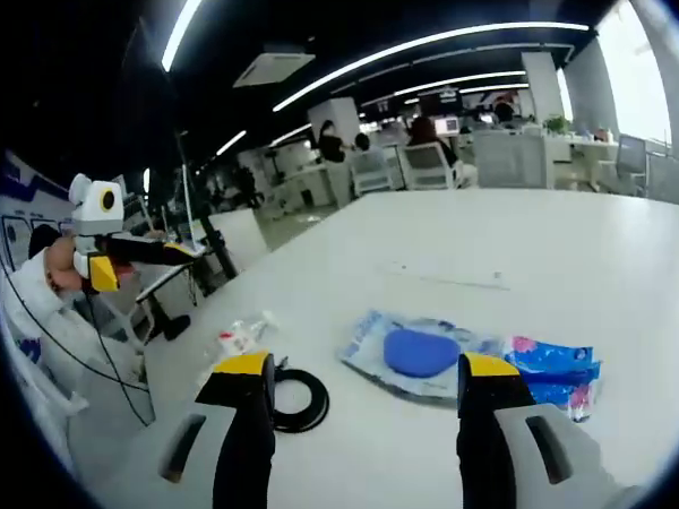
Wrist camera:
Looking through the camera, point (x=357, y=436) is about 0.2 meters away.
Comparing how far the blue disc @ (x=420, y=352) and point (x=450, y=415) are from the camera, the farther is the blue disc @ (x=420, y=352).
Along the camera's viewing axis, point (x=278, y=353) is 0.4 meters out.
The picture puts point (x=240, y=251) at a depth of 2.0 meters.
Straight-line distance, point (x=486, y=65) to the blue disc @ (x=420, y=352): 6.1 meters.
Of point (x=419, y=186) and point (x=486, y=65), the camera is closer to point (x=419, y=186).
The Euclidean distance from point (x=450, y=415) to point (x=240, y=251) measures 2.1 meters.
